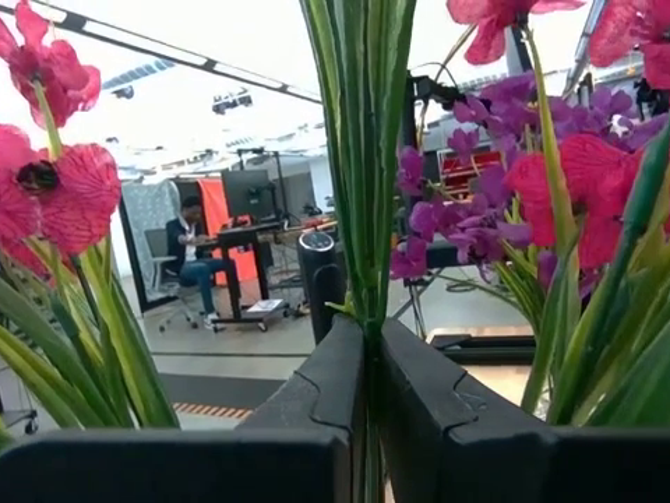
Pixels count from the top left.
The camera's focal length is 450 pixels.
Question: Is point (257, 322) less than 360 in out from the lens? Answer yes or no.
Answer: yes

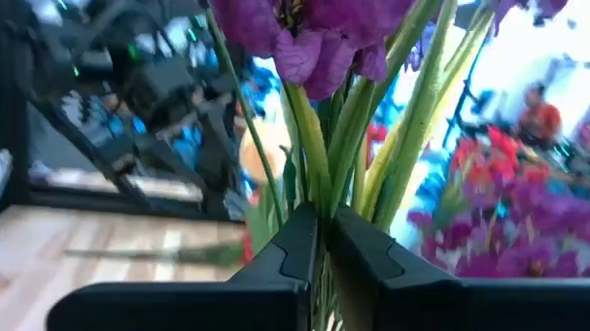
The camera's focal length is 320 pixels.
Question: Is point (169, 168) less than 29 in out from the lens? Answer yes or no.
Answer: yes

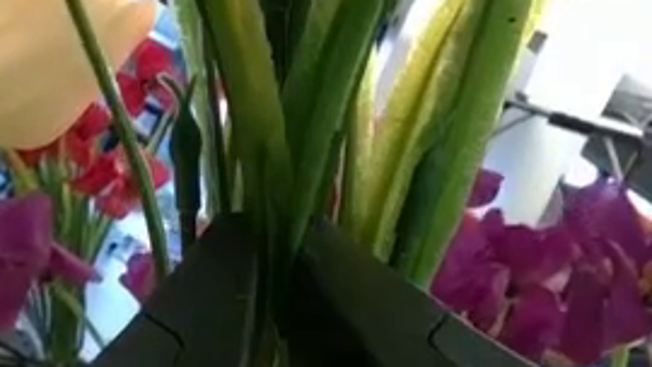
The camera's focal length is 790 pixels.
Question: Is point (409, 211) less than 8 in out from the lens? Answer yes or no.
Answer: yes

